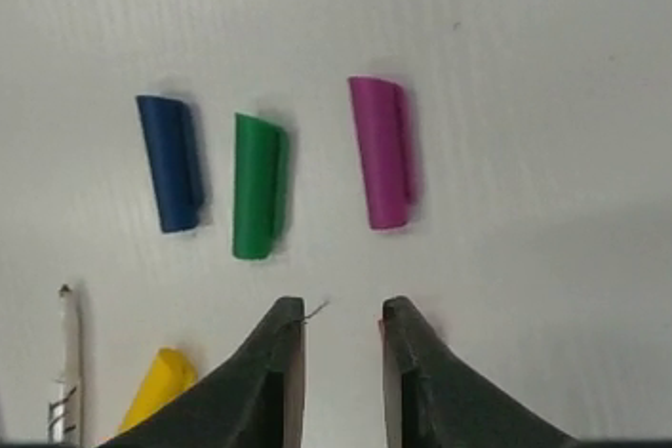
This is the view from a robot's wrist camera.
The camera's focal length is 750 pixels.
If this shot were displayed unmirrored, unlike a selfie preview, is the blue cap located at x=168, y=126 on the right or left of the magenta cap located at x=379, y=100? Left.
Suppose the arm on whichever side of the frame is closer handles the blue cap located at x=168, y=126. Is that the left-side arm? Yes.
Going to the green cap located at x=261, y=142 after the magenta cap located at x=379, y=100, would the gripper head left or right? Left.
